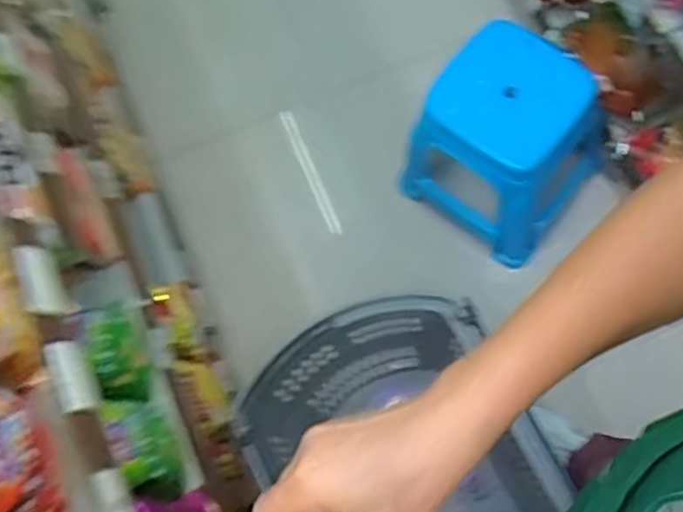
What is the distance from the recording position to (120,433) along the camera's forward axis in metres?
0.822

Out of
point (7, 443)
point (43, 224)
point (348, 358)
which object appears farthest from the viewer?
point (348, 358)

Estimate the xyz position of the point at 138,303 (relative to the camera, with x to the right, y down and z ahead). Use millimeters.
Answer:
(-275, 69, 1028)

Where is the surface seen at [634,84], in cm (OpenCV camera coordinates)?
(61.5, -36.1, 138.6)

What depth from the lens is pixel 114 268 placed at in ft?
3.444

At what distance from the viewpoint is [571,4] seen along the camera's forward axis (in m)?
1.389

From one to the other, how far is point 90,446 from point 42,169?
384 millimetres

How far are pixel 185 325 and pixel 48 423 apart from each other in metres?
0.565

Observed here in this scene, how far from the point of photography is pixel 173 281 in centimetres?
134.3

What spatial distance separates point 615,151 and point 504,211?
290 millimetres

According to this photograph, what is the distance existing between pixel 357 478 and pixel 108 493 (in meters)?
0.408

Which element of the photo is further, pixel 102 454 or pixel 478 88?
pixel 478 88

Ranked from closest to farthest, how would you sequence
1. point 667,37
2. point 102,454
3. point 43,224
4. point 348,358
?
point 102,454
point 43,224
point 667,37
point 348,358

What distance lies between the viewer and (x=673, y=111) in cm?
126.1

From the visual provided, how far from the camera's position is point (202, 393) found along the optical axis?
1.148m

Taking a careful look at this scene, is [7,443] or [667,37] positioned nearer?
[7,443]

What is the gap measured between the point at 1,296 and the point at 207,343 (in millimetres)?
625

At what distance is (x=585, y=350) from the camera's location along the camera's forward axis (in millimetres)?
332

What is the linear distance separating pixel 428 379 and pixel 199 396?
418mm

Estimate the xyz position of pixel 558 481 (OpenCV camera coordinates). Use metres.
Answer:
(0.293, 0.305, 0.880)

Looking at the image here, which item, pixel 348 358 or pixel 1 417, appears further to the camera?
pixel 348 358

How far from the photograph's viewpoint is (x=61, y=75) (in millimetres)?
1160

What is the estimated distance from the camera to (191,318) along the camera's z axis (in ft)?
4.135
